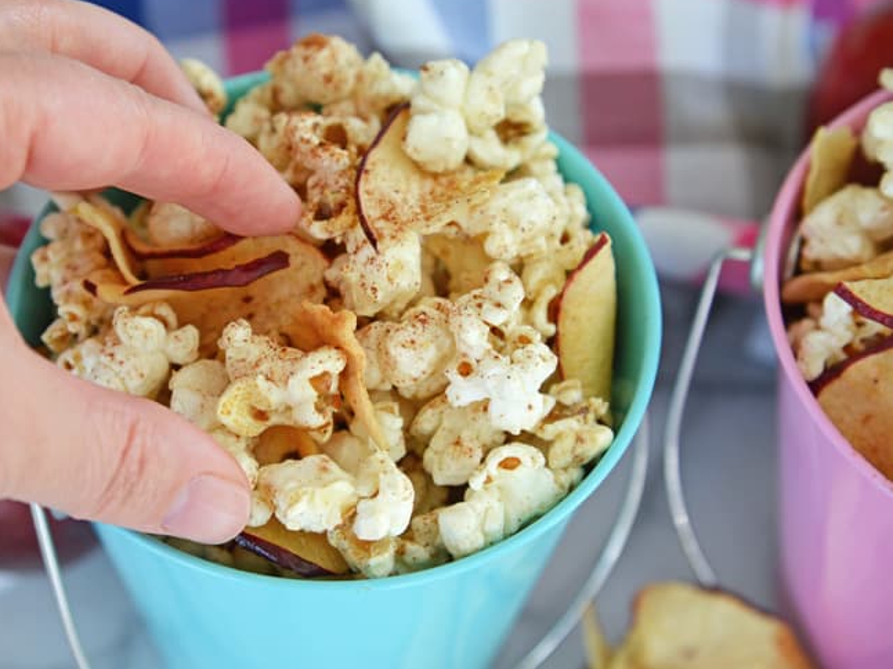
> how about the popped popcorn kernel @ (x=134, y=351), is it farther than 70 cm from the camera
no
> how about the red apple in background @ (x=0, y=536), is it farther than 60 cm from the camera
no
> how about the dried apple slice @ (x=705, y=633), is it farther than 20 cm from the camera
yes
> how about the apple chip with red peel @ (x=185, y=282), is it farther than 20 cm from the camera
yes
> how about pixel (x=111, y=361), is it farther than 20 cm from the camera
yes
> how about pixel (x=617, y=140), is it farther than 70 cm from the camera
no
